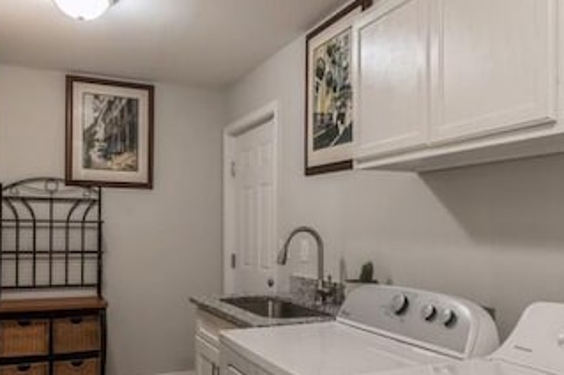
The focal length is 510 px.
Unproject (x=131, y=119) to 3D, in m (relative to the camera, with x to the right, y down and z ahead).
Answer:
(-1.20, -0.54, 4.02)

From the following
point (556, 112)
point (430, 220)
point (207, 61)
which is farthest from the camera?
point (207, 61)

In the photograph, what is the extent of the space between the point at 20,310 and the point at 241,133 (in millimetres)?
2032

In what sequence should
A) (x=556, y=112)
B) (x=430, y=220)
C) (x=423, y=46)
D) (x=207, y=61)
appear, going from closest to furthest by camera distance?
1. (x=556, y=112)
2. (x=423, y=46)
3. (x=430, y=220)
4. (x=207, y=61)

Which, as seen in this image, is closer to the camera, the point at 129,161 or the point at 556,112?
the point at 556,112

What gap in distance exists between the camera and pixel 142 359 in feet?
12.8

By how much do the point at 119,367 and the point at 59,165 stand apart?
1608 millimetres

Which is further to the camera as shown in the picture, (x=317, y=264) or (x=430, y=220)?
(x=317, y=264)

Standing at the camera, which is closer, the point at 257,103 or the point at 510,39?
the point at 510,39

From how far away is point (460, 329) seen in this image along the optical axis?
1.51 m

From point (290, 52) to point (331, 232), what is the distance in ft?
4.11

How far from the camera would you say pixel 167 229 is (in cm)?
411

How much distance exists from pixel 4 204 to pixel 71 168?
52 cm

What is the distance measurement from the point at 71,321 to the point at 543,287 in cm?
287

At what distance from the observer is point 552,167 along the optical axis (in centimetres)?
160

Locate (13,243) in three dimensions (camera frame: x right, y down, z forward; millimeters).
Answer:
(-1929, 400, 3564)

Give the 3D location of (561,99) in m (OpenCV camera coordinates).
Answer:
(0.64, -0.20, 1.21)

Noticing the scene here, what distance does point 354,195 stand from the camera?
2.57 m

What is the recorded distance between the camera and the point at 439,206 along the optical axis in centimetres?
202

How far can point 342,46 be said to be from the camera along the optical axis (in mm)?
2679

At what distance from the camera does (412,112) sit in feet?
5.52

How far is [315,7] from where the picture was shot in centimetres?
278

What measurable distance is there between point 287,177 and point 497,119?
1.96 metres
